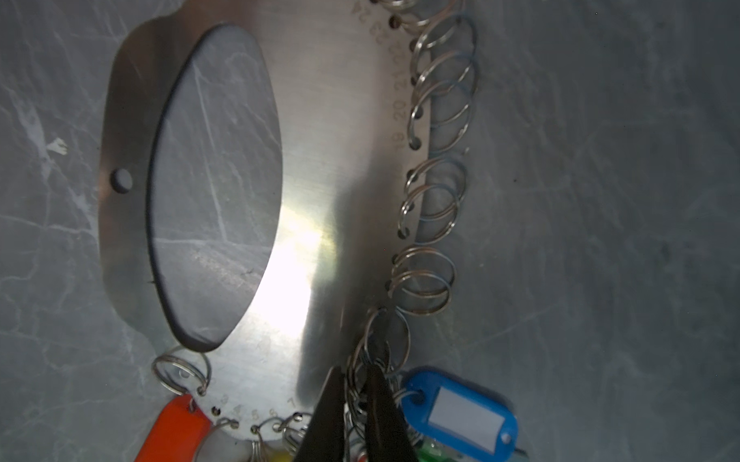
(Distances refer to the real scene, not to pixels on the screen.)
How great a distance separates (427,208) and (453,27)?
5.9 cm

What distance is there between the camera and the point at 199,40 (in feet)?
0.301

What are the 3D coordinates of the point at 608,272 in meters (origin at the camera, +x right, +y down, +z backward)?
(0.090, 0.015, -0.109)

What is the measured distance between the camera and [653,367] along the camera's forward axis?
116 mm

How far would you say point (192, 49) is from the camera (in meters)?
0.092

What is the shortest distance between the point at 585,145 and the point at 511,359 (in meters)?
0.081

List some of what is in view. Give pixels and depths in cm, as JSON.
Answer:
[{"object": "orange tag", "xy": [169, 435], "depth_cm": 10.5}, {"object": "blue tag", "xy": [460, 413], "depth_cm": 11.7}]

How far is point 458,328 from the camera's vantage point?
0.367 ft

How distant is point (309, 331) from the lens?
10.9 centimetres

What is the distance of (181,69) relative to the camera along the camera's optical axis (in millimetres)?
93

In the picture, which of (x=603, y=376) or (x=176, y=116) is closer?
(x=176, y=116)

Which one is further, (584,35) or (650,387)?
(650,387)

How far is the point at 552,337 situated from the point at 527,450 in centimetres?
4.8

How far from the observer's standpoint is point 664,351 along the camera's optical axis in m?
0.115

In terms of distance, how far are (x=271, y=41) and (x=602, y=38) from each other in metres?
0.113

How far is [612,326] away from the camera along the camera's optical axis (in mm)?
113

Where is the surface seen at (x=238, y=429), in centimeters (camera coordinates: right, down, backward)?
(-5.6, 7.9, -11.5)
